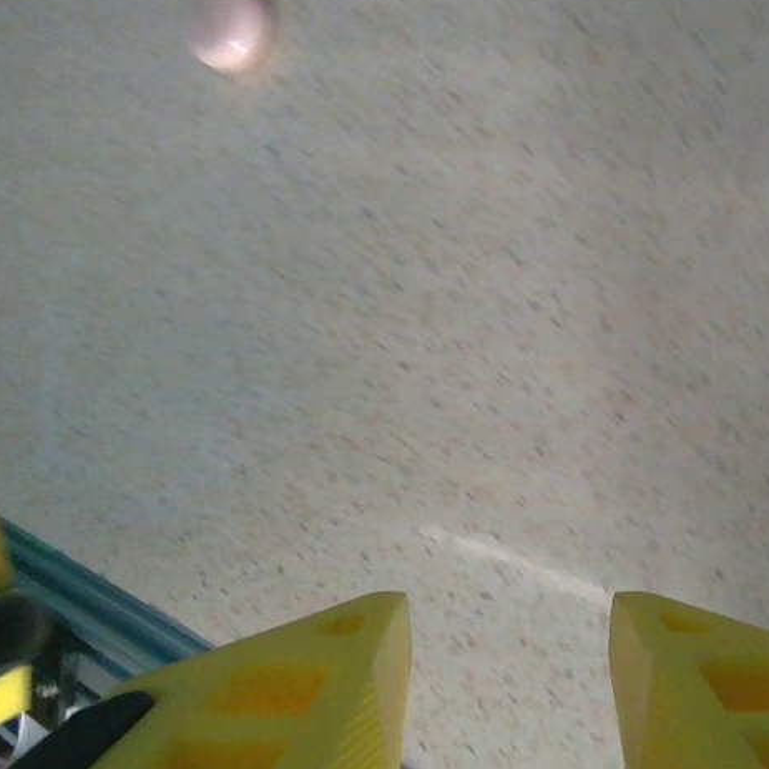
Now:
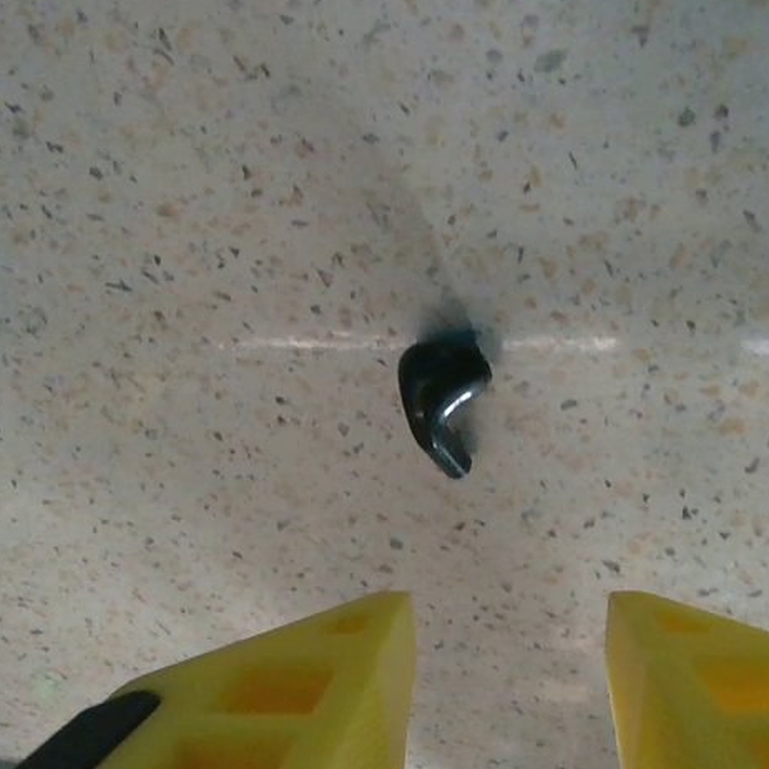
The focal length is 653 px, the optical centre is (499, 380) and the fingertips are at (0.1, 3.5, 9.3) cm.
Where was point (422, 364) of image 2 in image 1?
out of view
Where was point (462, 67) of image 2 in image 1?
out of view
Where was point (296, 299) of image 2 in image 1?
out of view
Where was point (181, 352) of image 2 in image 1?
out of view
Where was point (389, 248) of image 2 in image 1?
out of view
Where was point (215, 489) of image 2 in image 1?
[739, 517]
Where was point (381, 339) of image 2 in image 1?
out of view
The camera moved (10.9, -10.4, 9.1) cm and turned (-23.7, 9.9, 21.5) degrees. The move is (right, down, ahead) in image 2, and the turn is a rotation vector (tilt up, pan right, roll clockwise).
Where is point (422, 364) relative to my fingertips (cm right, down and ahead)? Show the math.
In image 1: out of view, so can't triangulate
Estimated depth ≈ 11.4 cm
Right of the camera = (x − centre x) × depth / focal length = (422 − 499) × 11.4 / 653 = -1.3 cm
Down from the camera = (y − centre y) × depth / focal length = (364 − 380) × 11.4 / 653 = -0.3 cm
Offset = (right, down, depth) − fingertips = (-1.3, -0.3, 11.4) − (0.1, 3.5, 9.3) = (-1.4, -3.8, 2.1) cm
Between the fingers? no
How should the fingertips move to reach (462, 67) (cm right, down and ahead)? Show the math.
In image 1: out of view, so can't triangulate
Estimated depth ≈ 9.4 cm
Right of the camera = (x − centre x) × depth / focal length = (462 − 499) × 9.4 / 653 = -0.5 cm
Down from the camera = (y − centre y) × depth / focal length = (67 − 380) × 9.4 / 653 = -4.5 cm
Offset = (right, down, depth) − fingertips = (-0.5, -4.5, 9.4) − (0.1, 3.5, 9.3) = (-0.6, -8.0, 0.1) cm
Between the fingers? no
